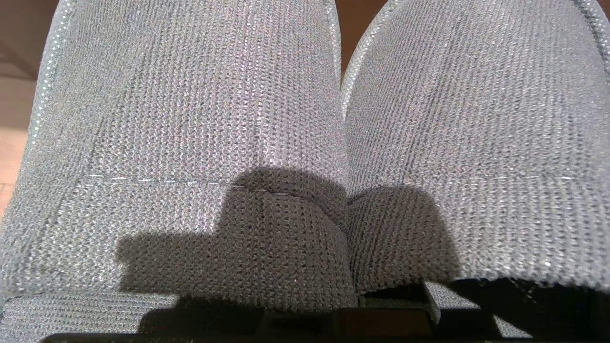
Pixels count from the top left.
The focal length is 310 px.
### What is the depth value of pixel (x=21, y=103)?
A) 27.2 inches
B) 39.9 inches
A) 27.2 inches

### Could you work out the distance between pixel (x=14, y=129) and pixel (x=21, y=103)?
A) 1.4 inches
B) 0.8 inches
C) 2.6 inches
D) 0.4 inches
C) 2.6 inches

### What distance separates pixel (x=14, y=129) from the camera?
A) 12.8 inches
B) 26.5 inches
B) 26.5 inches

